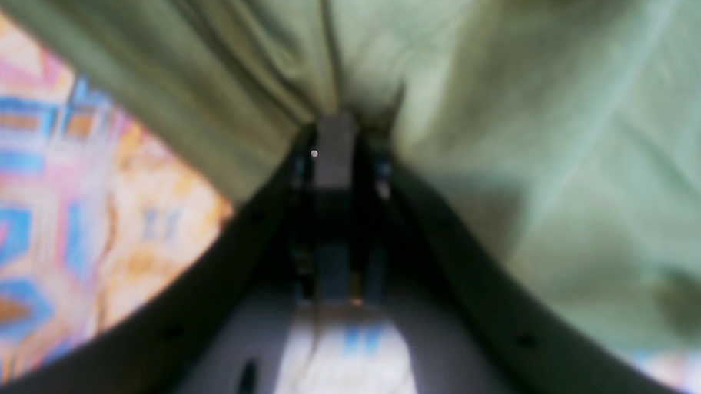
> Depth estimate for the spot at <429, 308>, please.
76 millimetres
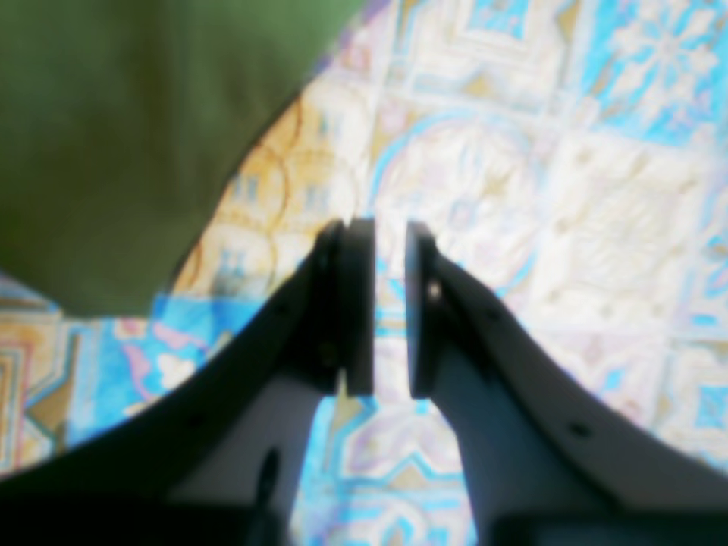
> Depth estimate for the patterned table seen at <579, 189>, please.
189 millimetres
